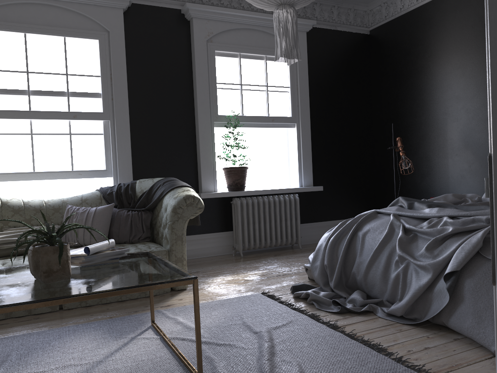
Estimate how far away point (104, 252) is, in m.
2.772
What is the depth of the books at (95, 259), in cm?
278.2
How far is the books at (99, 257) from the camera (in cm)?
277.3
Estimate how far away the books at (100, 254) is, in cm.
277.4
